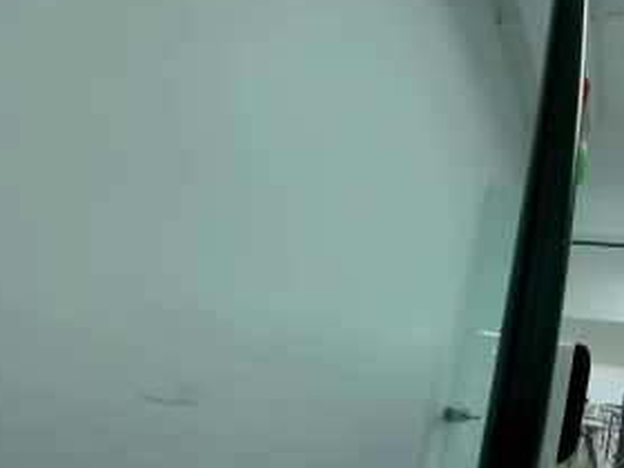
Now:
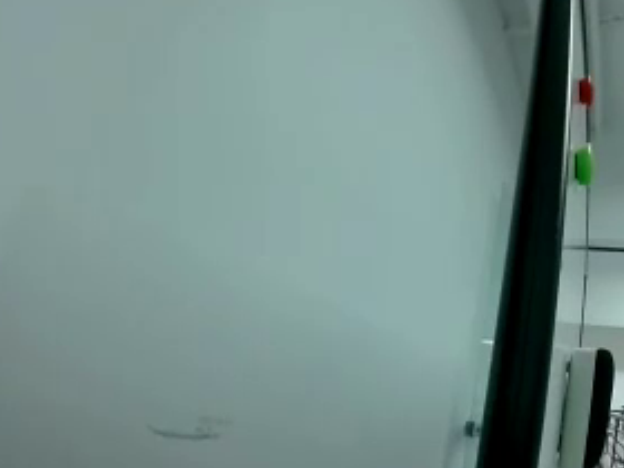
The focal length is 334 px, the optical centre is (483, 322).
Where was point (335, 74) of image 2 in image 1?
[308, 82]
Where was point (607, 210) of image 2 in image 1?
[596, 205]
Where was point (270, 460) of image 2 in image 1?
[242, 429]
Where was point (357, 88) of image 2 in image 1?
[331, 93]
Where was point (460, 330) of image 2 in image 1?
[439, 320]
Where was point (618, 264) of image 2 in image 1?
[605, 258]
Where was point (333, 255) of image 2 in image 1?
[304, 248]
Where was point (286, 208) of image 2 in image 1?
[259, 207]
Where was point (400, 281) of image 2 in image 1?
[373, 272]
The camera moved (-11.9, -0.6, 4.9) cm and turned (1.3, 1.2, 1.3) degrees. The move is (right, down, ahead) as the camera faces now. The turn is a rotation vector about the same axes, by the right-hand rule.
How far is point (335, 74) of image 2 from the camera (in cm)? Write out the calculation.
Match in image 1: (308, 82)
Lens distortion: too large to triangulate
Depth by eye ≈ 60.2 cm
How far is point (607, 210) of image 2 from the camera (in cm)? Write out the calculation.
Match in image 1: (596, 205)
Lens distortion: too large to triangulate
Depth by eye ≈ 221.5 cm
